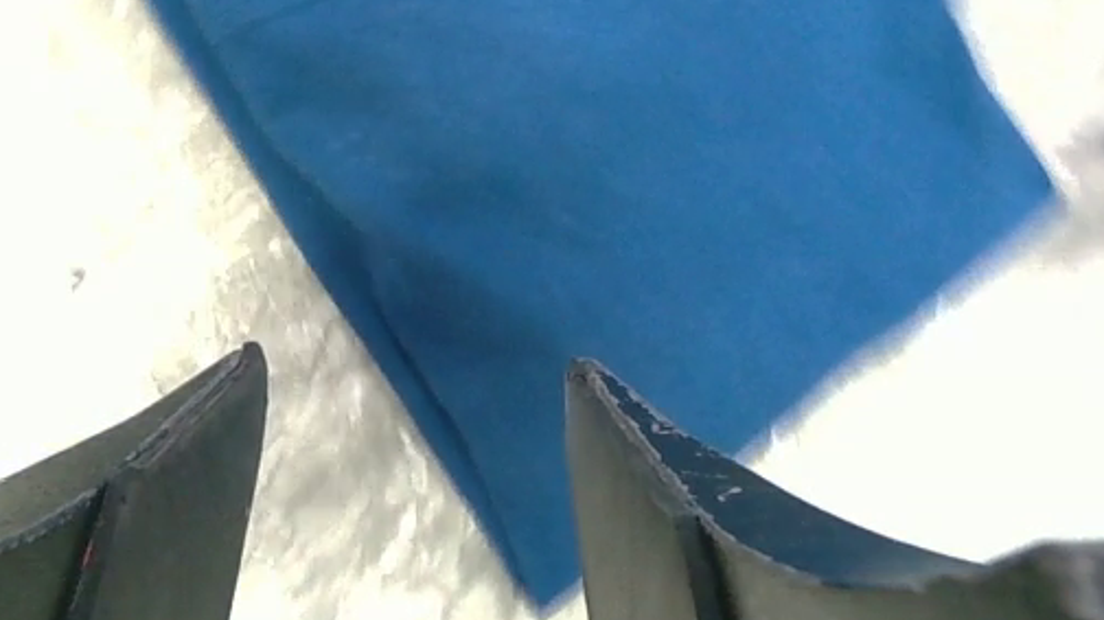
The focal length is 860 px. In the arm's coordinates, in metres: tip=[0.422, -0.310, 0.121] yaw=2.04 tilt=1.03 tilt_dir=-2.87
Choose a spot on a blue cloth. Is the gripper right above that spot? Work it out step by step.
Blue cloth: pixel (570, 36)
Spot straight below the gripper: (322, 372)
Offset right in the picture ≈ 0.071 m
Offset up in the picture ≈ 0.104 m
Picture right, in the arm's axes = (cos(yaw), sin(yaw)) = (cos(2.04), sin(2.04)) = (-0.452, 0.892)
Picture up, in the arm's axes = (-sin(yaw), cos(yaw)) = (-0.892, -0.452)
Move = offset right × picture right + offset up × picture up = 0.071 × (-0.452, 0.892) + 0.104 × (-0.892, -0.452) = (-0.125, 0.016) m
New position = tip + move = (0.422, -0.310) + (-0.125, 0.016) = (0.297, -0.294) m
Distance to move = √((-0.125)² + 0.016²) = 0.126 m
Lined up (within 0.02 m)? 0.126 ≥ 0.02, so no
